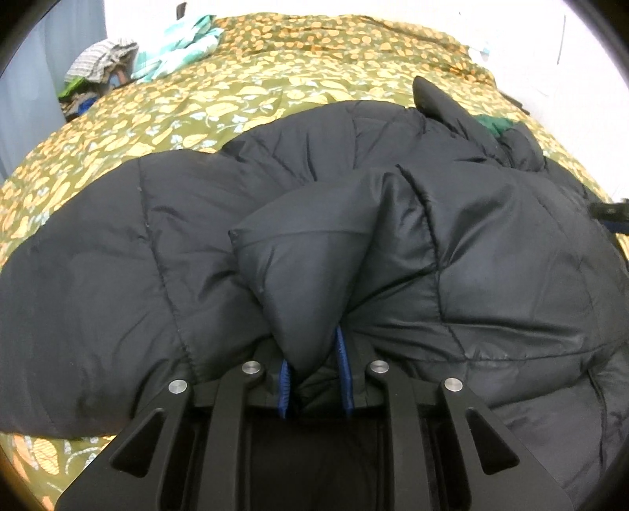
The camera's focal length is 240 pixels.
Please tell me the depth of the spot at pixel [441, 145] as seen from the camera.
16.7 centimeters
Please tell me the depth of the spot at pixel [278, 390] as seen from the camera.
7.0 centimeters
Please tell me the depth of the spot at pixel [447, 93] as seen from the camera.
44.1 centimeters
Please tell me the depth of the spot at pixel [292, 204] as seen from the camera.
10.4 centimeters
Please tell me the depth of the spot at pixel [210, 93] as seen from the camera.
32.1 centimeters
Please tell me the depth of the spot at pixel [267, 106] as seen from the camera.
26.0 centimeters
